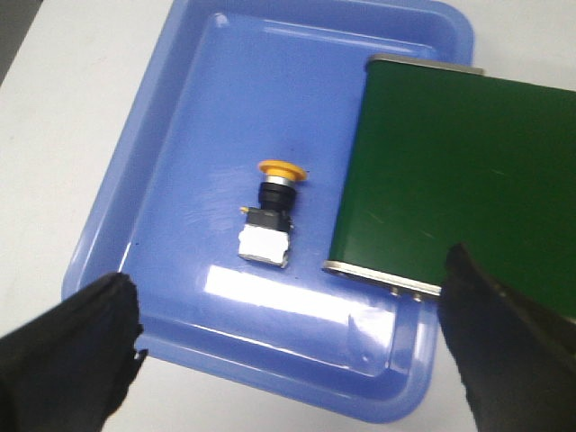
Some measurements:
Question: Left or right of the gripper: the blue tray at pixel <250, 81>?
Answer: Looks like left.

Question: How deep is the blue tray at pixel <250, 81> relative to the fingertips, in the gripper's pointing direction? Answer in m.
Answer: The blue tray at pixel <250, 81>: 0.311 metres.

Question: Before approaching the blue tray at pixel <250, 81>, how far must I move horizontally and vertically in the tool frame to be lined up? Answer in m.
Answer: Move 0.029 metres to the left and 0.030 metres up.

